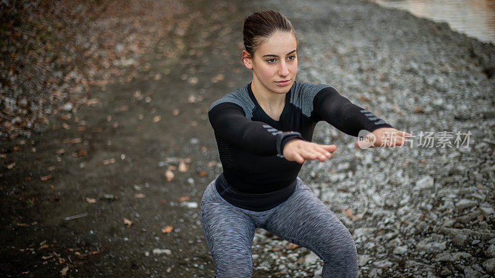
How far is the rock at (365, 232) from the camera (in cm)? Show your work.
Opposite edges: (353, 232), (375, 229)
Actual size ≈ 32.0 cm
Apparent size = √((375 − 353)² + (232 − 229)²) = 22 px
Focal length ≈ 340 px
Depth = focal length × actual size ÷ apparent size = 340 × 32.0 ÷ 22 = 494.5 cm
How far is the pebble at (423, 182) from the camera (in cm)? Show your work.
Opposite edges: (415, 183), (434, 183)
Actual size ≈ 30.8 cm
Apparent size = 434 − 415 = 19 px
Depth = focal length × actual size ÷ apparent size = 340 × 30.8 ÷ 19 = 551.2 cm
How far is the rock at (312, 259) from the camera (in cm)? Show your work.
Opposite edges: (304, 258), (318, 258)
Actual size ≈ 18.9 cm
Apparent size = 318 − 304 = 14 px
Depth = focal length × actual size ÷ apparent size = 340 × 18.9 ÷ 14 = 459.0 cm
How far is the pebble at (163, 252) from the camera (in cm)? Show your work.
Opposite edges: (152, 251), (171, 252)
Actual size ≈ 27.4 cm
Apparent size = √((171 − 152)² + (252 − 251)²) = 19 px
Depth = focal length × actual size ÷ apparent size = 340 × 27.4 ÷ 19 = 490.3 cm
